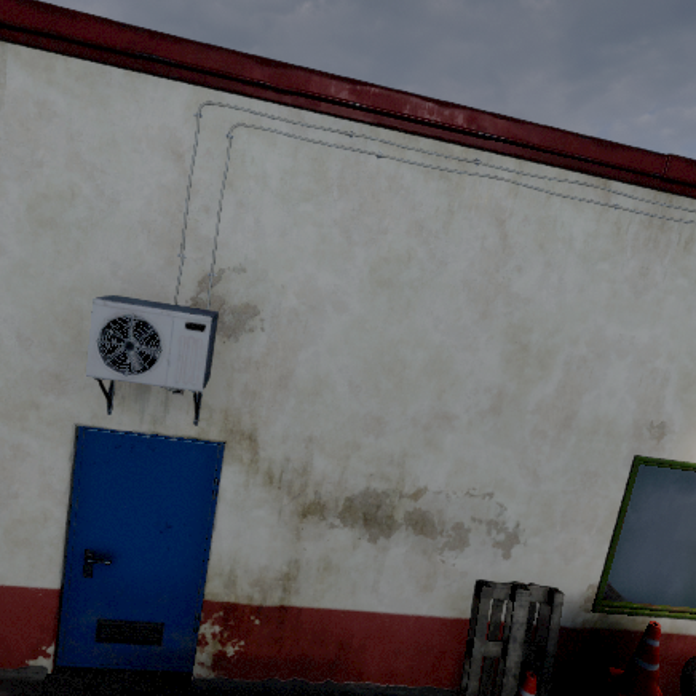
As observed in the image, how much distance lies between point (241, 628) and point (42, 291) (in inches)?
126

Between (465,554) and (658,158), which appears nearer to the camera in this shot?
(658,158)

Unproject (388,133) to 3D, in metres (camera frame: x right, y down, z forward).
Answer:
(0.31, -1.62, 3.88)

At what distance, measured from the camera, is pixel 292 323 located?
13.2 feet

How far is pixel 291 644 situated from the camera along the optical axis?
14.7ft

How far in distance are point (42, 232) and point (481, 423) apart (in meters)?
3.71

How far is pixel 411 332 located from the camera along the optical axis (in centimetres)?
415

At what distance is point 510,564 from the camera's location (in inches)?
182

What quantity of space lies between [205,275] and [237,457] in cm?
147

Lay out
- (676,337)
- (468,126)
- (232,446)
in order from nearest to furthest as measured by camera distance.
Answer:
(468,126) < (232,446) < (676,337)

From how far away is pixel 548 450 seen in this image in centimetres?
447

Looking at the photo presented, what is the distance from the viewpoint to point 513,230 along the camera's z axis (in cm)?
411

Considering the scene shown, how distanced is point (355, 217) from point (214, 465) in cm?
230

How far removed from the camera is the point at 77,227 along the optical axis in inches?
147

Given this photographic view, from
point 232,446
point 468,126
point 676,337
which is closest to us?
point 468,126

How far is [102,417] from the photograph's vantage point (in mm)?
3979

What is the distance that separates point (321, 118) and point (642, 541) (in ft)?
15.6

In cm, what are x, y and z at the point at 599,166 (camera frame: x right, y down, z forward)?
(200, -144, 405)

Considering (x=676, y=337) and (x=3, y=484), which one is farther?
(x=676, y=337)

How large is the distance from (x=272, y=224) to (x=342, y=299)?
78 centimetres

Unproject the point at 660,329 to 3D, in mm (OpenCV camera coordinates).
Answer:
(2722, -156, 4408)

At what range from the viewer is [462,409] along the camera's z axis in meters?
4.31

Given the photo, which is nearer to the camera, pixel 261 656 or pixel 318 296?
pixel 318 296
